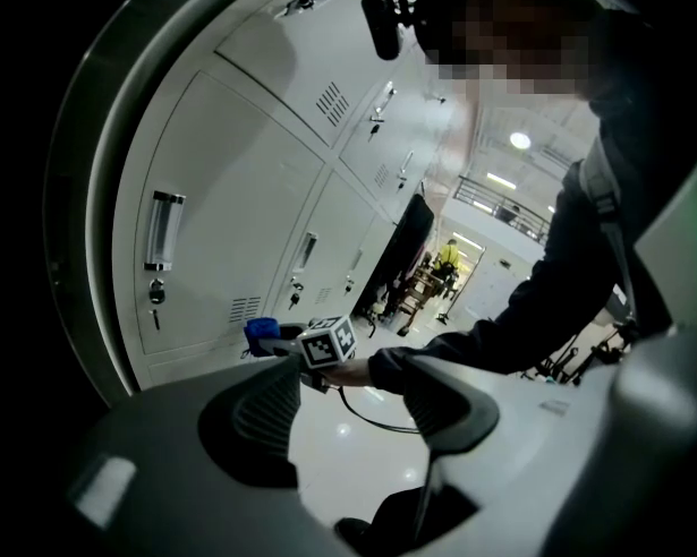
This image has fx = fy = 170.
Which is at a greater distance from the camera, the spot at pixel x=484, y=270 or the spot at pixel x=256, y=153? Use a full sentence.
Of the spot at pixel x=484, y=270 and the spot at pixel x=256, y=153, the more remote from the camera is the spot at pixel x=484, y=270.
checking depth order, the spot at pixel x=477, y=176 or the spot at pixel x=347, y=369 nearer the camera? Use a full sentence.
When the spot at pixel x=477, y=176 and the spot at pixel x=347, y=369 are compared by distance to the camera, the closer is the spot at pixel x=347, y=369.
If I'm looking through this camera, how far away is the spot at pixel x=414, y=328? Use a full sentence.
The distance from the camera to the spot at pixel x=414, y=328 is 2.13 m.
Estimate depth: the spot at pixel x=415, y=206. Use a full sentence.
The camera is separated from the spot at pixel x=415, y=206 by 1.31 m.
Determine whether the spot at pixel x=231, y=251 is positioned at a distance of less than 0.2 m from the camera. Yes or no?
no
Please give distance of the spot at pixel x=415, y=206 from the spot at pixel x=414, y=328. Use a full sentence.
Going straight from the spot at pixel x=415, y=206 to the spot at pixel x=414, y=328 covers 1.55 m.
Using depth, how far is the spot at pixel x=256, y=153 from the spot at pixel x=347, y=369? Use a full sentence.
The distance separating the spot at pixel x=256, y=153 and the spot at pixel x=347, y=369 is roughly 0.38 m.
